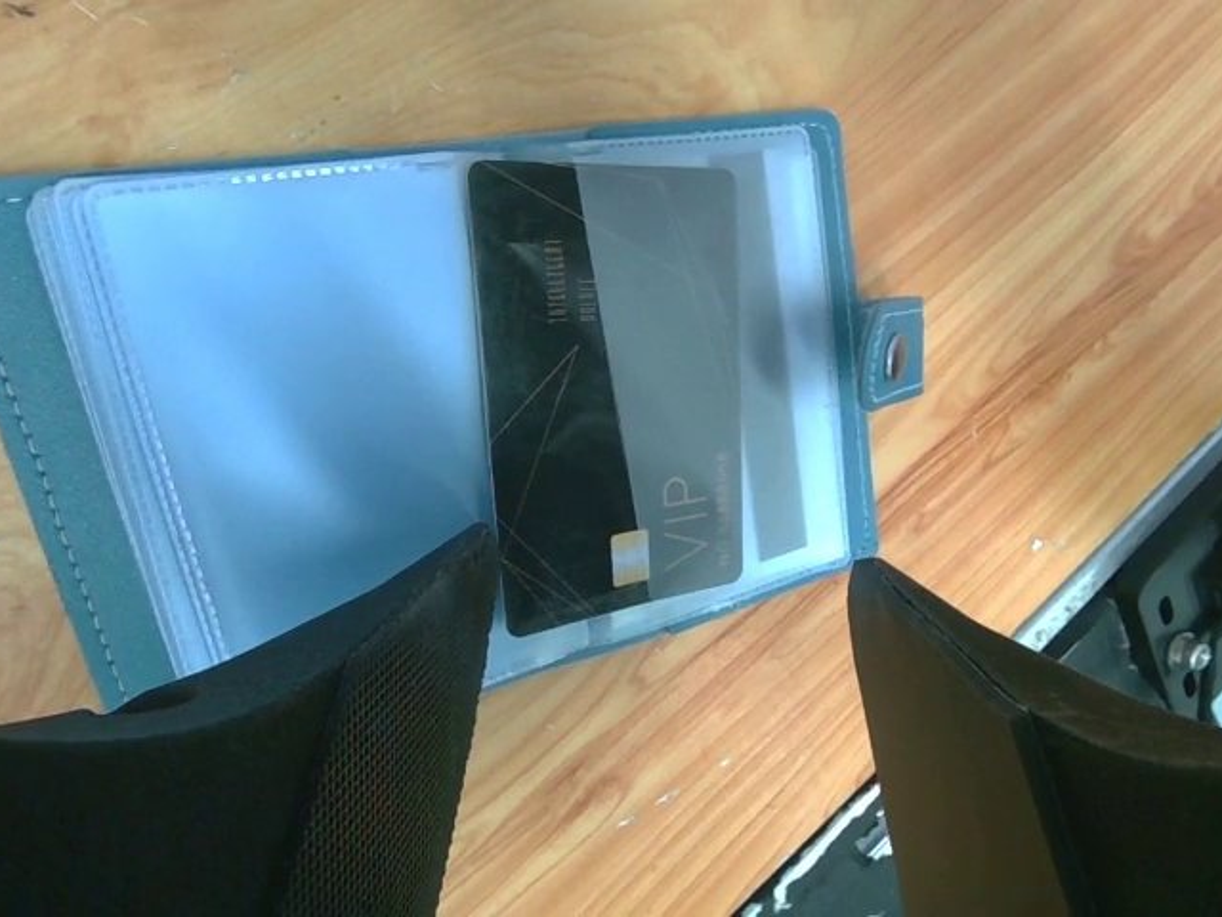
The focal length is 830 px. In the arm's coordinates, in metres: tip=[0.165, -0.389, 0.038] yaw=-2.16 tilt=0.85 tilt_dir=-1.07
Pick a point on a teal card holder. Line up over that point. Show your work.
Teal card holder: at (296, 365)
Going straight down, the gripper lands at: (635, 547)
Offset right in the image ≈ -0.060 m
Offset up in the image ≈ 0.036 m
Image right, in the arm's axes = (cos(yaw), sin(yaw)) = (cos(-2.16), sin(-2.16)) = (-0.556, -0.831)
Image up, in the arm's axes = (-sin(yaw), cos(yaw)) = (0.831, -0.556)
Move = offset right · image right + offset up · image up = -0.060 · (-0.556, -0.831) + 0.036 · (0.831, -0.556) = (0.063, 0.030) m
Goal = tip + move = (0.165, -0.389) + (0.063, 0.030) = (0.228, -0.359) m
Length of the move = √(0.063² + 0.030²) = 0.070 m
Lined up before the move (within 0.02 m)? 0.070 ≥ 0.02, so no
